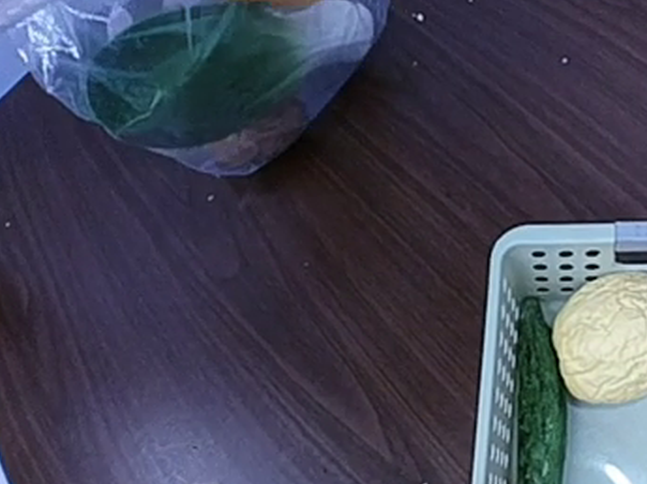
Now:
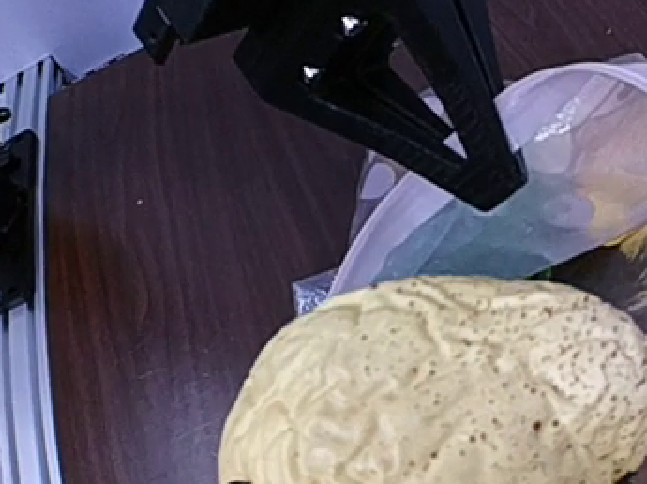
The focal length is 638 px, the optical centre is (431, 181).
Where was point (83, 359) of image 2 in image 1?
out of view
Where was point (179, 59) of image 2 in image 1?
[15, 110]
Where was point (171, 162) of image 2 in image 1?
[24, 186]
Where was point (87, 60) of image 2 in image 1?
out of view
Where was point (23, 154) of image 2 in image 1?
out of view
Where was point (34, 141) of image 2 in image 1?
out of view
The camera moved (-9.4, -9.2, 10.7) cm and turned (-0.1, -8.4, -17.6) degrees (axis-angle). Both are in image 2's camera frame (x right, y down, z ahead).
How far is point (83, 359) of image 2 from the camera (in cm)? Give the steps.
Match in image 1: out of view, so can't triangulate
Estimated depth: about 40.7 cm
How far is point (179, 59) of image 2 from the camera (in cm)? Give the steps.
Match in image 1: (15, 110)
Lens distortion: too large to triangulate
Estimated depth: about 57.8 cm
